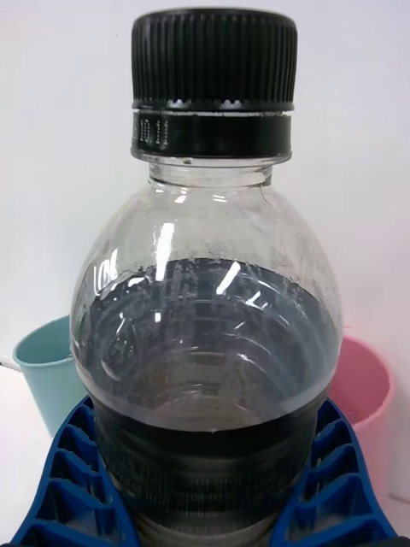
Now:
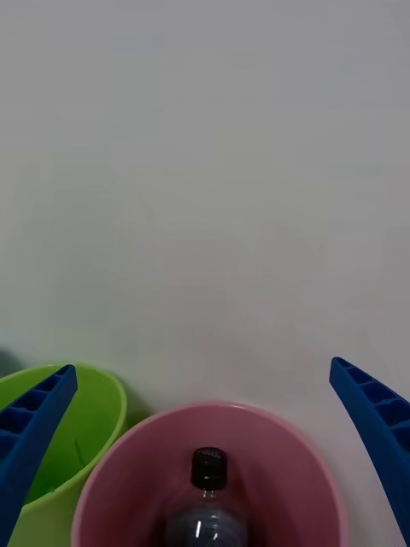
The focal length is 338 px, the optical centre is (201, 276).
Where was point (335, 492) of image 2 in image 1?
[386, 370]
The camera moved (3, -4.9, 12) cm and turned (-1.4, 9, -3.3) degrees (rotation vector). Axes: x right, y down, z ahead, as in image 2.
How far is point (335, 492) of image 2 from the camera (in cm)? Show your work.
Match in image 1: (386, 370)
Lens distortion: too large to triangulate
Depth ≈ 20.6 cm
